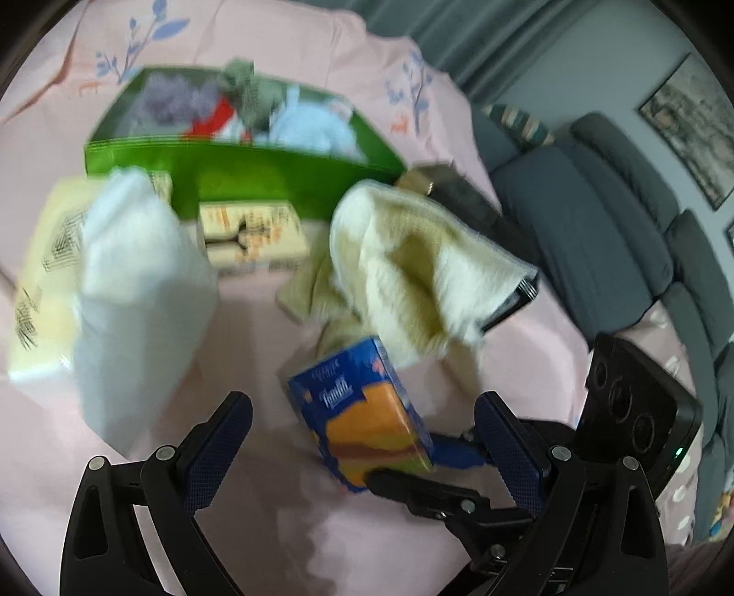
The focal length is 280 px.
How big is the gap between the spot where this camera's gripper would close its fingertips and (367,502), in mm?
75

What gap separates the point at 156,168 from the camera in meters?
0.121

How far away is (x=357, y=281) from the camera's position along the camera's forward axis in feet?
0.626

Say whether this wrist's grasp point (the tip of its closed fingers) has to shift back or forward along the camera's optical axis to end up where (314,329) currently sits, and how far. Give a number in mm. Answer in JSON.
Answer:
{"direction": "forward", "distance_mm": 54}

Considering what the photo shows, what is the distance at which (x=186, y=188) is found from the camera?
0.480ft

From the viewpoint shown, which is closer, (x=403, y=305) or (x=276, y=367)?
(x=276, y=367)

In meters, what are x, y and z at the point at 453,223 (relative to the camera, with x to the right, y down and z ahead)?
(0.063, -0.063, 0.186)

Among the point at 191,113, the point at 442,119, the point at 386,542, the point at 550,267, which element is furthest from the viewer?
the point at 550,267

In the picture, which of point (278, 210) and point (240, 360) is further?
point (278, 210)

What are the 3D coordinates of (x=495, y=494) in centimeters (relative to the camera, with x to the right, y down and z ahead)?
(10.9, 15.1, 18.1)

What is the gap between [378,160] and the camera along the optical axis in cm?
27.5

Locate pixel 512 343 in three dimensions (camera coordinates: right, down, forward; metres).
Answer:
(0.183, 0.037, 0.316)

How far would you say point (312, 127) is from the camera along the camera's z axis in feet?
0.654

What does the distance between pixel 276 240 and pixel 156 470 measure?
0.510ft

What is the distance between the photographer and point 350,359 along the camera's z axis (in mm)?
127

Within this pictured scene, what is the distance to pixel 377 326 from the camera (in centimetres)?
20.8

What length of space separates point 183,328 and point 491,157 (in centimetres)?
103.8

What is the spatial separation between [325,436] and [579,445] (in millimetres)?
152

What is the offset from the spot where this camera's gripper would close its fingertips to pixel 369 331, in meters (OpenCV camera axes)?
(0.004, -0.022, 0.068)

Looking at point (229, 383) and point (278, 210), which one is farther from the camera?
point (278, 210)

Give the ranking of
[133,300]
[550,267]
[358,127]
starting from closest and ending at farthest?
[133,300]
[358,127]
[550,267]

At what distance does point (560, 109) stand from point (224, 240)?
1.561 metres

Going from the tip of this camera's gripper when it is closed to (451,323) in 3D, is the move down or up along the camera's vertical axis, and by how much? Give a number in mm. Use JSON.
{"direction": "up", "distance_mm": 28}

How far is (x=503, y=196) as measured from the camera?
775 mm

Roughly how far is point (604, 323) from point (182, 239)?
3.057 feet

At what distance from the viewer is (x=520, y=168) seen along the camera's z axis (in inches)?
29.87

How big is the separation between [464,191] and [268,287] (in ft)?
0.629
